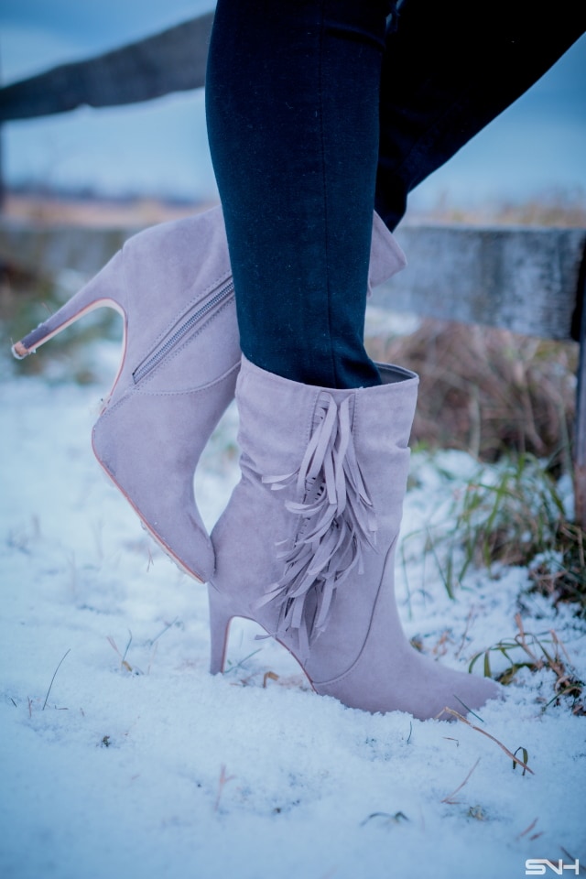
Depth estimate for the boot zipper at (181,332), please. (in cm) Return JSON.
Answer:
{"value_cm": 51.3}
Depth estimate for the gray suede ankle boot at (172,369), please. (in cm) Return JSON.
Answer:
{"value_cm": 51.0}
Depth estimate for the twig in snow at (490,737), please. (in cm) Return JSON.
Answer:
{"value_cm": 44.3}
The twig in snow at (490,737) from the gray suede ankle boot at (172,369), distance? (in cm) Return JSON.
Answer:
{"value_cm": 31.0}
